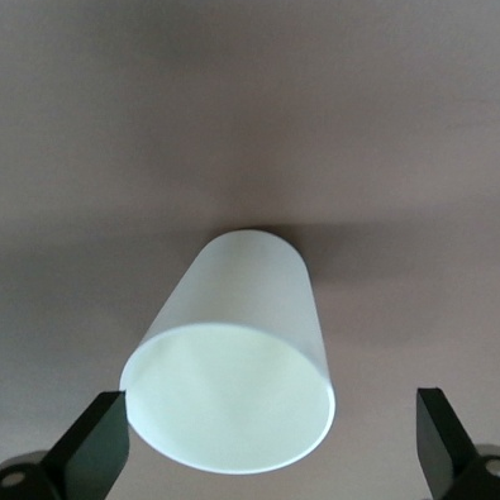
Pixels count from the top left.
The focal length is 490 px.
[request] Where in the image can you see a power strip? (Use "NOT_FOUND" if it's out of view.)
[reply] NOT_FOUND
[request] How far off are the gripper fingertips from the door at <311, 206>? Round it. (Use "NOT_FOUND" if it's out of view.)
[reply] NOT_FOUND
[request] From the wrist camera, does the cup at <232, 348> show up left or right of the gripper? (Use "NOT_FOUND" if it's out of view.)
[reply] Left
